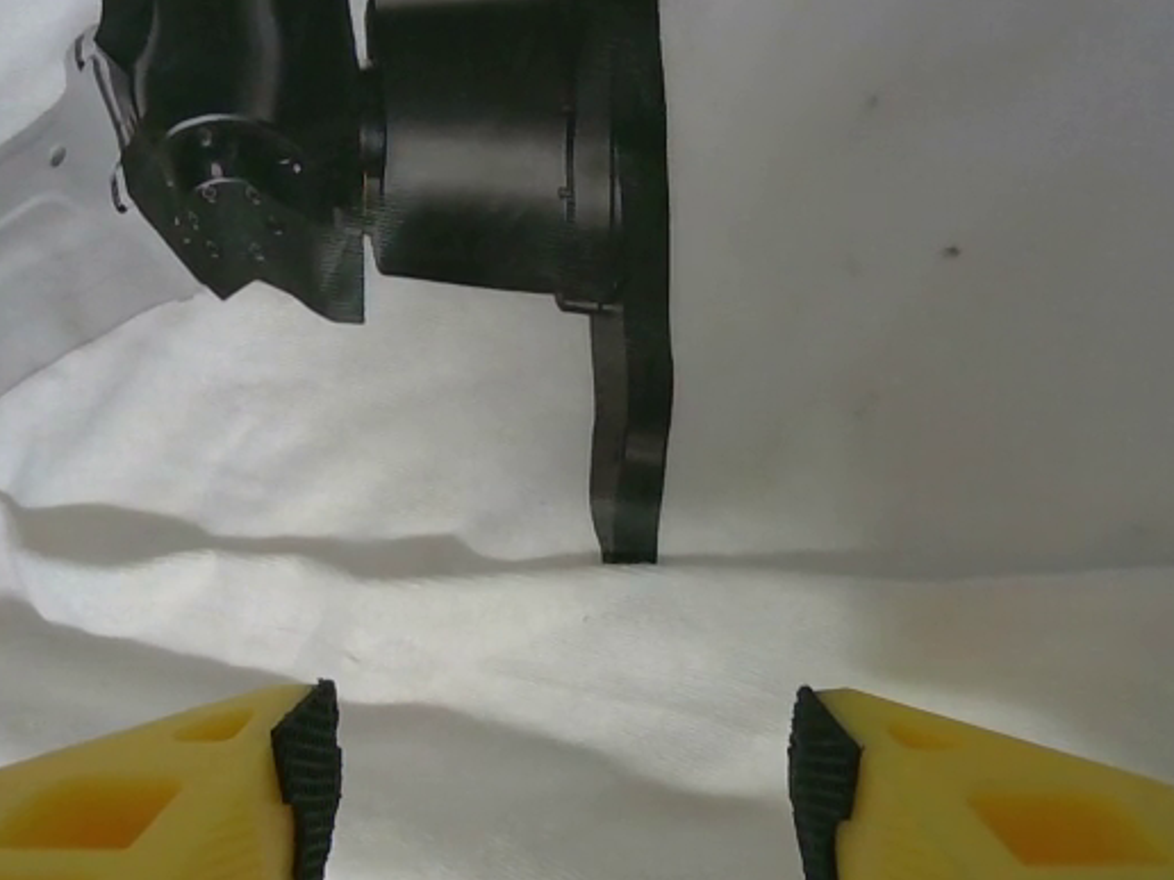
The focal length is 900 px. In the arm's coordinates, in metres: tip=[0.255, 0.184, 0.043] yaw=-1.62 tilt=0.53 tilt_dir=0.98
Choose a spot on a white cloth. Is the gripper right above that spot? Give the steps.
White cloth: at (979, 94)
Where the gripper would land: (659, 630)
Offset right in the image ≈ 0.033 m
Offset up in the image ≈ 0.065 m
Image right, in the arm's axes = (cos(yaw), sin(yaw)) = (cos(-1.62), sin(-1.62)) = (-0.049, -0.999)
Image up, in the arm's axes = (-sin(yaw), cos(yaw)) = (0.999, -0.049)
Move = offset right × image right + offset up × image up = 0.033 × (-0.049, -0.999) + 0.065 × (0.999, -0.049) = (0.063, -0.036) m
Goal = tip + move = (0.255, 0.184) + (0.063, -0.036) = (0.318, 0.148) m
Distance to move = √(0.063² + (-0.036)²) = 0.073 m
Lined up (within 0.02 m)? 0.073 ≥ 0.02, so no
